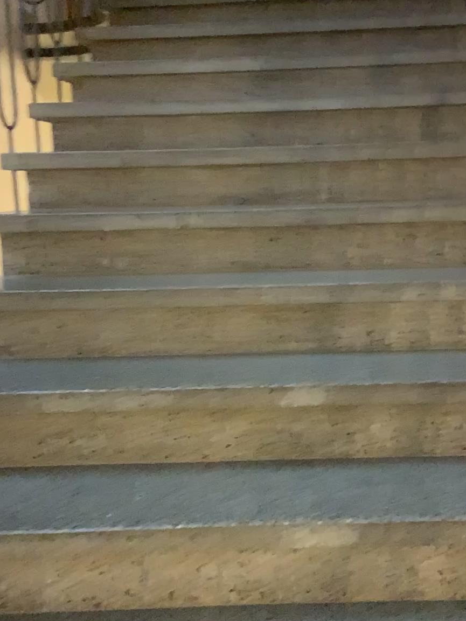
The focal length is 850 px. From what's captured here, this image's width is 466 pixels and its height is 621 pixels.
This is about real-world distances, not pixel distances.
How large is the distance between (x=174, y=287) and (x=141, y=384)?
0.34m

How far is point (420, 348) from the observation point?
1982mm

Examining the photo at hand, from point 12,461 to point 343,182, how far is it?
4.16 ft

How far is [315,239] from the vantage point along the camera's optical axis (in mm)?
2330

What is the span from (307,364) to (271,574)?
533 millimetres

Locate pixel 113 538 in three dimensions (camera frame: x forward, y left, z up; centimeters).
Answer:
(146, 20, -39)

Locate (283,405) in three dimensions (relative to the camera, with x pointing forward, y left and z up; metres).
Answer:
(1.75, -0.10, -0.19)

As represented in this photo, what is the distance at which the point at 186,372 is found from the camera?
1.85 meters

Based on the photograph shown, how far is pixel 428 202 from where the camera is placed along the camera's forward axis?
2.42 m

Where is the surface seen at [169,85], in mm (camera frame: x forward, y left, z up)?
(3037, 220, 786)

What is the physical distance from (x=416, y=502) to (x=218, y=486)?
37cm

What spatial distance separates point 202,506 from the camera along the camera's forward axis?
59.1 inches

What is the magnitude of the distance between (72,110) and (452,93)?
49.3 inches

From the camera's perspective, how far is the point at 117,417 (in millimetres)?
1744

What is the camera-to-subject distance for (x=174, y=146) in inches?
104

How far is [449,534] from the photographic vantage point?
1434 mm

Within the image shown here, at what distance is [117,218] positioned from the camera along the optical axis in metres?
2.42
